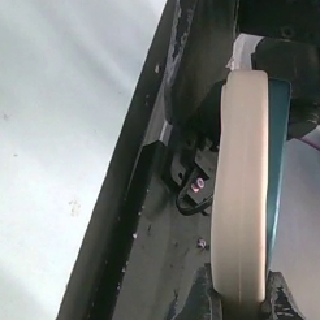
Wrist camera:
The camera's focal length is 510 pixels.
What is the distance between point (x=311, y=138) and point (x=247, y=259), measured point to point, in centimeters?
Estimated: 72.9 cm.
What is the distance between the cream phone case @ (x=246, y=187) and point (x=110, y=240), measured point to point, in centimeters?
Estimated: 28.9 cm.
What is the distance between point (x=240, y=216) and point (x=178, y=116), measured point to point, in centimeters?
Estimated: 6.3 cm.
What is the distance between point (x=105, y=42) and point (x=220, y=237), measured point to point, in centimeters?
Estimated: 35.6 cm.
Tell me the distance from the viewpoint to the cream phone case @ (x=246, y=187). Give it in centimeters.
Estimated at 10.9 cm.
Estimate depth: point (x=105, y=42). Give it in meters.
That's 0.442 m.
